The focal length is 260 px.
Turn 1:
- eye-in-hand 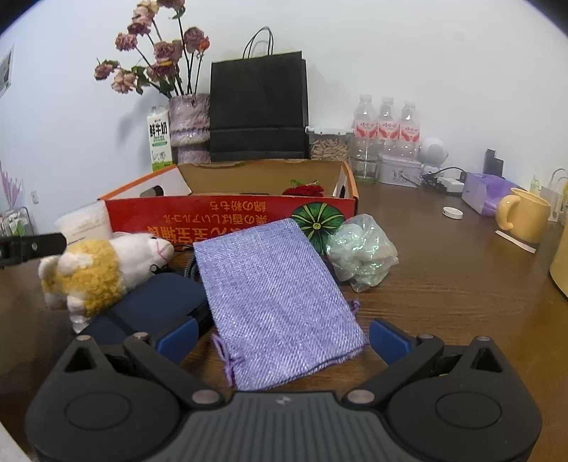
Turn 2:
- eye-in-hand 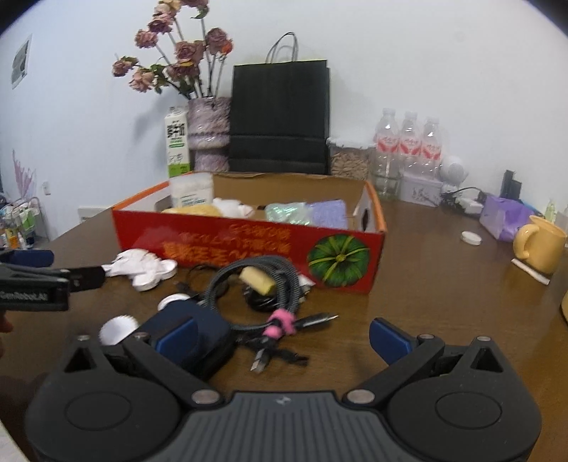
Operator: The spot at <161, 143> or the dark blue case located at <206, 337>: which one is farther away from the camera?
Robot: spot at <161, 143>
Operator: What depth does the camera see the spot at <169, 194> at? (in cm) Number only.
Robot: 40.2
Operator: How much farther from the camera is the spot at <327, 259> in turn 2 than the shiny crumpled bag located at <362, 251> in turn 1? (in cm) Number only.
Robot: 4.4
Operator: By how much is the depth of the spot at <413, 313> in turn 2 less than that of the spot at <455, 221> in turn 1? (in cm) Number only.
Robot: 14.5
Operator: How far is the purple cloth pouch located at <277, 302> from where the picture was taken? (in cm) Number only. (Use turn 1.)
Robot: 18.6
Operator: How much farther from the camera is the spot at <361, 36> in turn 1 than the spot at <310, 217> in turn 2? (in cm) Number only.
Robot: 20.3
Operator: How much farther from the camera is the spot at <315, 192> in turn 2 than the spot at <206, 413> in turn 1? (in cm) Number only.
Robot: 39.9
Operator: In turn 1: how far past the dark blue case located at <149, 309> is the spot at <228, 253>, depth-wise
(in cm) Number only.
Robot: 5.6
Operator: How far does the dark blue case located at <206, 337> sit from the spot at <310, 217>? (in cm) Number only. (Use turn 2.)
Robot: 19.6
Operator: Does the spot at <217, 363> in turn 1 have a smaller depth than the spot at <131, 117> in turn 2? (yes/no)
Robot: yes
